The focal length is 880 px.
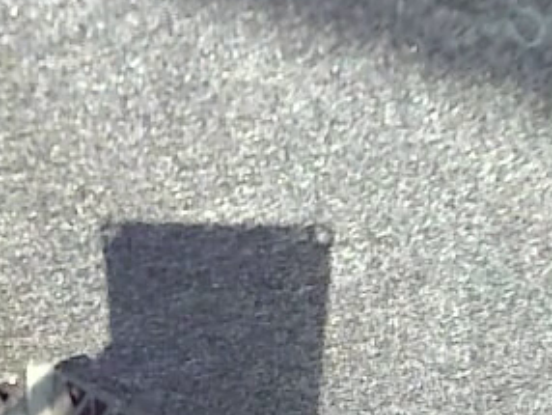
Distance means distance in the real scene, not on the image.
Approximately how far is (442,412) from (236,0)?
8.8 centimetres

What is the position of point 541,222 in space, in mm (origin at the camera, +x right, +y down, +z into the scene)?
(44, 3, 159)

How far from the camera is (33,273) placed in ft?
0.465

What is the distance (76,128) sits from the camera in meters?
0.134

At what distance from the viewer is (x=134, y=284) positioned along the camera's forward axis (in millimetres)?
146

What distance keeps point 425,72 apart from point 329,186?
2.2cm

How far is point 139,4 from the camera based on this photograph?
129mm

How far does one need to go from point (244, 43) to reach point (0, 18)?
0.036 m

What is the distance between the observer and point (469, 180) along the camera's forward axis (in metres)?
0.152

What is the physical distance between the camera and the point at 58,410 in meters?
0.120

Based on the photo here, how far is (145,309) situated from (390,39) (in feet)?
0.191

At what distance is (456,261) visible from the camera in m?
0.158

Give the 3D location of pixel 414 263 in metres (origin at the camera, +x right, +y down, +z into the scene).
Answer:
(0.023, 0.010, 0.156)

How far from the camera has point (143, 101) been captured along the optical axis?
5.29 inches

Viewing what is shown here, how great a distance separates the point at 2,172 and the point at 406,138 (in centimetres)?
6.4

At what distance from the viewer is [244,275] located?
15.0cm

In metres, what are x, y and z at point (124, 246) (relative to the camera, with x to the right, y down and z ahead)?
(-0.025, 0.006, 0.143)

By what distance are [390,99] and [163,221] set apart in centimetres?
4.0
